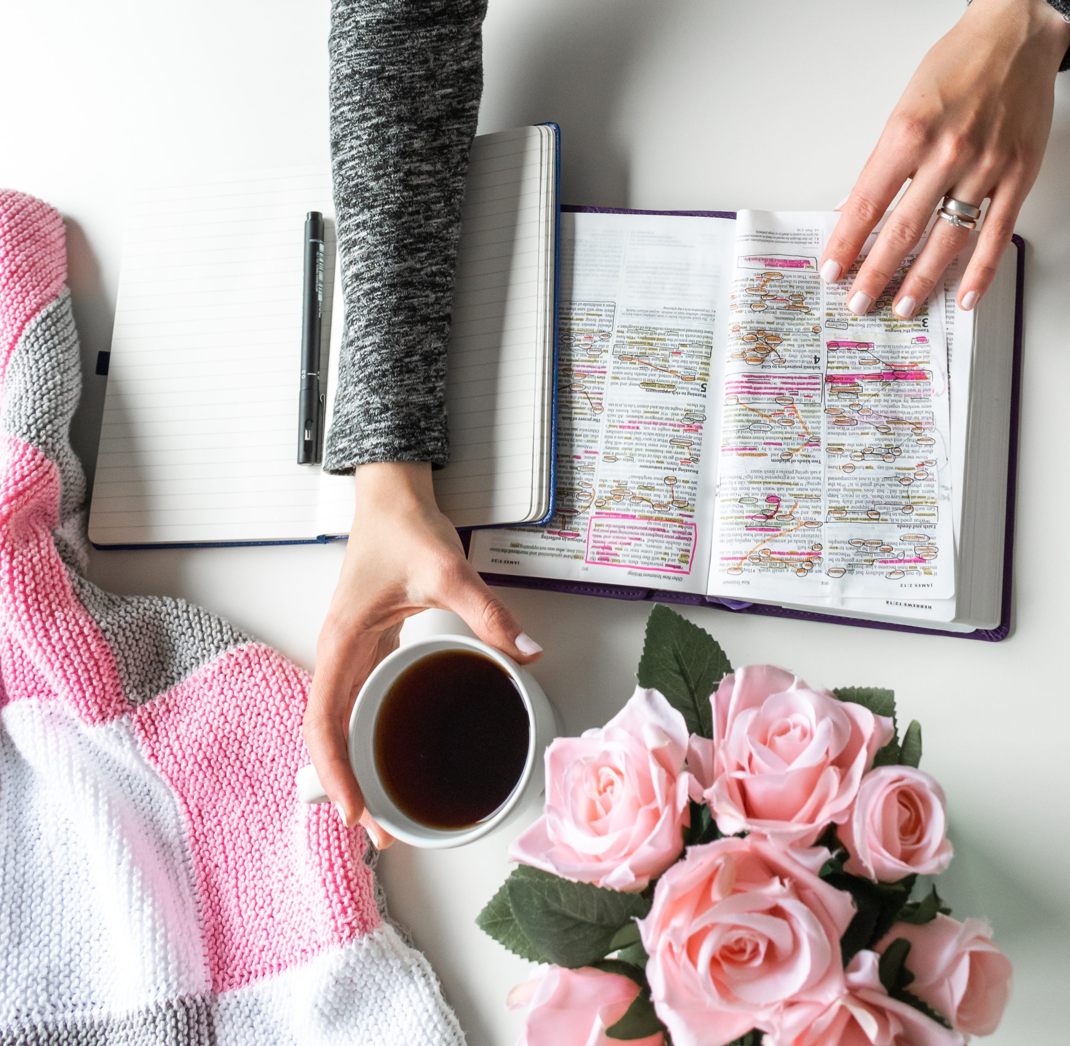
**How far away from the viewer does the black pen sit (inches)?**
26.3

**the purple bible cover further than 11 inches from cam
Return a boolean.**
true

**between the white mug and the lined notebook page at 499,333 which is further from camera**
lined notebook page

